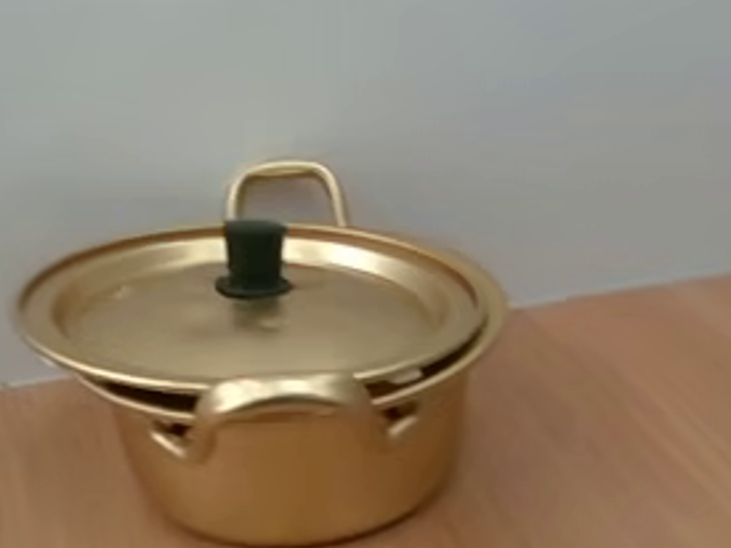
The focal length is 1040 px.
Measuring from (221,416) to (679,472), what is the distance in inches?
7.74

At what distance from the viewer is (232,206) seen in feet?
1.540

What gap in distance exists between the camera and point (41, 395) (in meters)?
0.480

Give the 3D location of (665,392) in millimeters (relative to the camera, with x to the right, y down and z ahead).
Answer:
(135, 53, 456)

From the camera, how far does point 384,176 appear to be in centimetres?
49.9

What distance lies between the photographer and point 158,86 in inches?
17.90

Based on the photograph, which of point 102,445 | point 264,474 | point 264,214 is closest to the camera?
point 264,474

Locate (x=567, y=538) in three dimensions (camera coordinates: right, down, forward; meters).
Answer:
(0.073, 0.095, 0.362)

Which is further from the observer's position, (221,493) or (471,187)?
(471,187)

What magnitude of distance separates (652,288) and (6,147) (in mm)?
333

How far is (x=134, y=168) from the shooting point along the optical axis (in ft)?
1.527

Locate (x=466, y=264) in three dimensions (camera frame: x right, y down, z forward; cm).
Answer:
(4.1, -0.3, 41.9)

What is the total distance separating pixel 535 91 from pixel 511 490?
205 millimetres

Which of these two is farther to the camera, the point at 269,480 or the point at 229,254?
the point at 229,254

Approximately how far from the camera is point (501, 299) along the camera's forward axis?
0.390m

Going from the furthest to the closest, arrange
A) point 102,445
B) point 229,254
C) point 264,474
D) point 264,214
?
point 264,214, point 102,445, point 229,254, point 264,474

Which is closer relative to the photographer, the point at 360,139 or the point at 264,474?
the point at 264,474

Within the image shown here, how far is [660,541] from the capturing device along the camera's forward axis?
1.174ft

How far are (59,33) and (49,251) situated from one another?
95mm

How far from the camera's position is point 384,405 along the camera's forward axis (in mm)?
325

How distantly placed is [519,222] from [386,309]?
0.562ft

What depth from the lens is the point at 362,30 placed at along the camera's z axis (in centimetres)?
46.9

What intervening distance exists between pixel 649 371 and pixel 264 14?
0.234 metres
